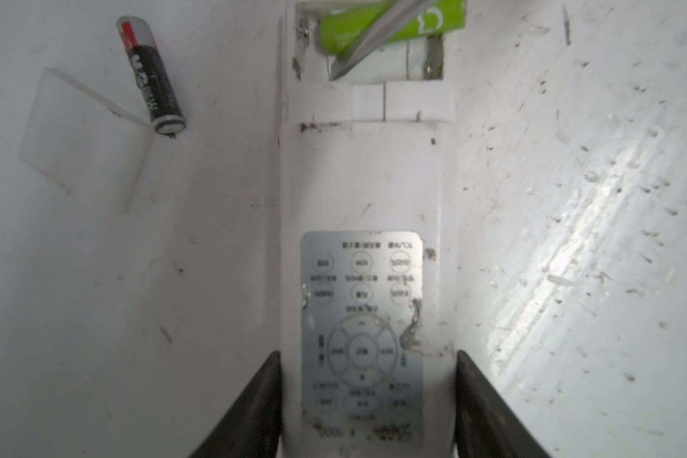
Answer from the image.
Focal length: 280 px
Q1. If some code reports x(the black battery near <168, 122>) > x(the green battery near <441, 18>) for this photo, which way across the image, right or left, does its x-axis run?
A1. left

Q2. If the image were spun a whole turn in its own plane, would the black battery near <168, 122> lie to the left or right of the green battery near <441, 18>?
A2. left

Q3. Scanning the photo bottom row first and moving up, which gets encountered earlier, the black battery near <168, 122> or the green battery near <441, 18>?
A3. the black battery

